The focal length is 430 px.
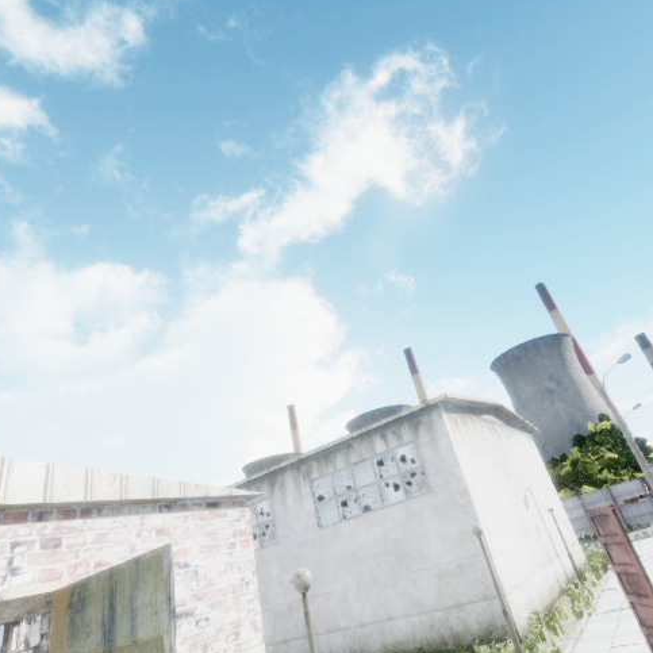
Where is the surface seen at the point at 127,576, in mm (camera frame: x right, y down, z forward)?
(-2111, 2711, 4877)

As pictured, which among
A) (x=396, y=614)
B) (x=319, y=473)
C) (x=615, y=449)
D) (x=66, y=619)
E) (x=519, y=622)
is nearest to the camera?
(x=66, y=619)

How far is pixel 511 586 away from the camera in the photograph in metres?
14.9

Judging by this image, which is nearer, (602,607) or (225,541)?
(225,541)

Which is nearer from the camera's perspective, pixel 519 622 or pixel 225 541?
pixel 225 541

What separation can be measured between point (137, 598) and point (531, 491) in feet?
76.1

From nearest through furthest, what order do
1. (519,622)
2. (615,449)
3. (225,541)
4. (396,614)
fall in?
(225,541) < (519,622) < (396,614) < (615,449)

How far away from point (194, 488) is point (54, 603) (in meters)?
2.47

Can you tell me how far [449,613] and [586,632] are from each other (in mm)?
4222

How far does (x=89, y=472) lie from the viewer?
6.70 meters

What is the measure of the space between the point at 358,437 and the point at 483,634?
8037 mm

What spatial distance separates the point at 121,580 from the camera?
4.94m

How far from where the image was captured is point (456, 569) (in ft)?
50.0

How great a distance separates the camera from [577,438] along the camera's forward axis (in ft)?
154

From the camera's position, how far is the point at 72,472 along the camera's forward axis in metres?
6.51

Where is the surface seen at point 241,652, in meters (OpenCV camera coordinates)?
(-1.39, 5.52, 7.55)

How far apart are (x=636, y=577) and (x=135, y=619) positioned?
9.62 meters

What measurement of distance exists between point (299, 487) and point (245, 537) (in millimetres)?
12082

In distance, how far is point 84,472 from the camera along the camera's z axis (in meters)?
6.64

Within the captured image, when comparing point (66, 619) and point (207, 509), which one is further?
point (207, 509)

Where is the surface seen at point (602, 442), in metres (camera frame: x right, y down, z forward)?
(28.33, 12.14, 42.94)

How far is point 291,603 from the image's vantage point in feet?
61.9

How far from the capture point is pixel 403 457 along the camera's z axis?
1150 inches
